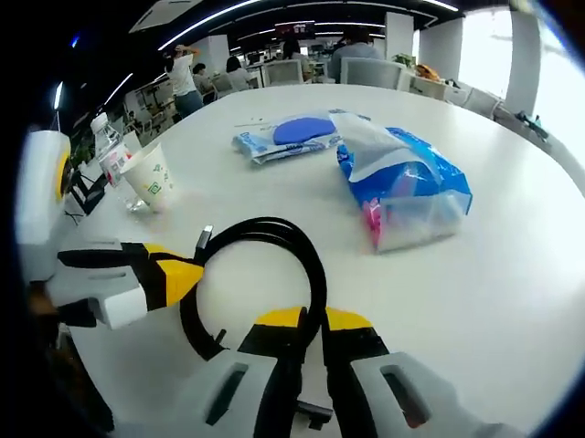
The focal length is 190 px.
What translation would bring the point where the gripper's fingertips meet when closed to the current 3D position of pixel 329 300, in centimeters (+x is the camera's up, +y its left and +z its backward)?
(-0.4, -0.5, -0.8)

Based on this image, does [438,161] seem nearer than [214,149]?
Yes

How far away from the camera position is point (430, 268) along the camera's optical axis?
14.2 cm

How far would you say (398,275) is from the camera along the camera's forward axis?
143 mm

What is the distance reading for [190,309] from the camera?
0.130 m

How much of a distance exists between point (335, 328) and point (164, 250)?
0.495ft

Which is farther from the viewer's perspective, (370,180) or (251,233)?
(251,233)

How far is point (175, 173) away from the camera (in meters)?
0.292

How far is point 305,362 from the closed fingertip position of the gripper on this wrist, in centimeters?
4.8

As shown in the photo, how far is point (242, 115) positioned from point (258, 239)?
0.458 m

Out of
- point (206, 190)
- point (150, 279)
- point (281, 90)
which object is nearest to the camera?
point (150, 279)

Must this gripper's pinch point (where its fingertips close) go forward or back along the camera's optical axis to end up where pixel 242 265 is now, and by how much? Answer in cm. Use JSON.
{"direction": "forward", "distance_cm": 3.4}

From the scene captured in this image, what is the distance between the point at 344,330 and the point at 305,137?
0.270 meters

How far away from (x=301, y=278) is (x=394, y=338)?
8.7cm

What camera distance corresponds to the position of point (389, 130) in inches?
7.25

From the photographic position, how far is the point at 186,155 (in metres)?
0.340

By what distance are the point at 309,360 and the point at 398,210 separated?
0.128 meters

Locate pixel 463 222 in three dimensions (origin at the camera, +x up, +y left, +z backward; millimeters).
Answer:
(0, -182, -170)

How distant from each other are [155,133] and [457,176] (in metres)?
4.622

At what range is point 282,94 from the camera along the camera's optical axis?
62.7 cm

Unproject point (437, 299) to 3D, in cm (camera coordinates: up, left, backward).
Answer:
(-6.4, -10.6, -12.3)

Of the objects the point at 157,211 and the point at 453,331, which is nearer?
the point at 453,331

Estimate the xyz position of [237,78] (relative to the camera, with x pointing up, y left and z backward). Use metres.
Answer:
(2.049, 1.005, -2.064)

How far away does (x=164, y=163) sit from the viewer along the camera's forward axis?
203 millimetres

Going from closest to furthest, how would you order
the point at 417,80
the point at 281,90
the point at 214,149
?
the point at 214,149 < the point at 281,90 < the point at 417,80

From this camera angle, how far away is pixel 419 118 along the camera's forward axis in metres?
0.401

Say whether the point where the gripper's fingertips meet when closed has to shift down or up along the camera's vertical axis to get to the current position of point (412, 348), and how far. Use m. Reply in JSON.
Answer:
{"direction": "down", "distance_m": 0.036}
